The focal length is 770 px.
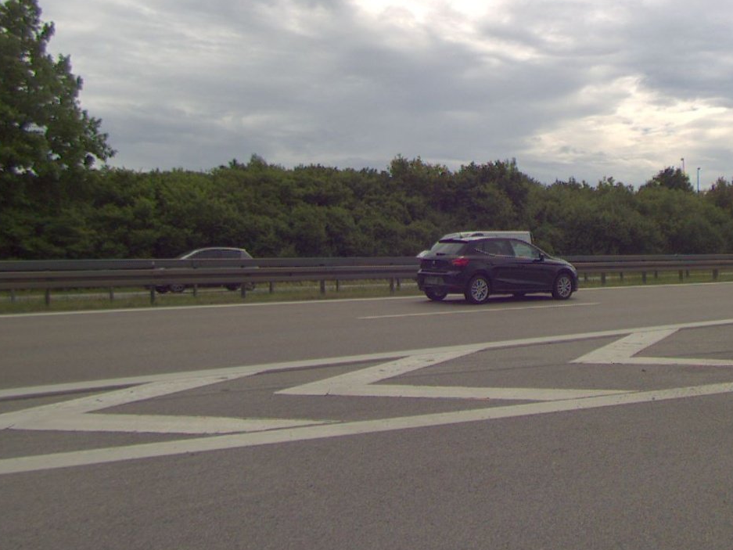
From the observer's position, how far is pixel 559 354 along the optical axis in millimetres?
8861

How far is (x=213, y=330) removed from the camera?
1113 centimetres

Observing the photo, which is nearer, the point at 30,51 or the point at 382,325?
the point at 382,325

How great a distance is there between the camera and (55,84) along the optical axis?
34.9 m

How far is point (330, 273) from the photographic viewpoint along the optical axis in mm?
15753

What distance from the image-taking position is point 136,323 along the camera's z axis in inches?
475

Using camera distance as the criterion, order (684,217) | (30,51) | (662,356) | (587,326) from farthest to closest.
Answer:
(684,217), (30,51), (587,326), (662,356)

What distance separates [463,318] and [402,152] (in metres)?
37.5

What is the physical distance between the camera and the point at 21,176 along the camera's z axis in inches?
1318

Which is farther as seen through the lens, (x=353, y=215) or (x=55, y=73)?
(x=353, y=215)

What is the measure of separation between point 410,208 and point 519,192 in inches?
334

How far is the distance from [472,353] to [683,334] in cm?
346

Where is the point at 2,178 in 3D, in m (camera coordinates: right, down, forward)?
(-14.47, -3.78, 32.79)

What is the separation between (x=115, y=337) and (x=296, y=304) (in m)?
4.92

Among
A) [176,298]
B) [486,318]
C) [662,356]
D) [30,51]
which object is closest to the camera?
[662,356]

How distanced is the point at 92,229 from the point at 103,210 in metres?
1.56

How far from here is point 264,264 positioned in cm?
1797

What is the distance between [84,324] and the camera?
1192cm

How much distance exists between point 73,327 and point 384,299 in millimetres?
5788

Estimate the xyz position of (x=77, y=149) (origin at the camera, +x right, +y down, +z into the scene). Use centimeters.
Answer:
(-1266, -538, 3563)

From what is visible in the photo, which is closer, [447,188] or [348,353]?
[348,353]

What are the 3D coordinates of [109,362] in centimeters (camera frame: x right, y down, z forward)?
(-265, 87, 850)

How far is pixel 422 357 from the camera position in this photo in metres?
8.61
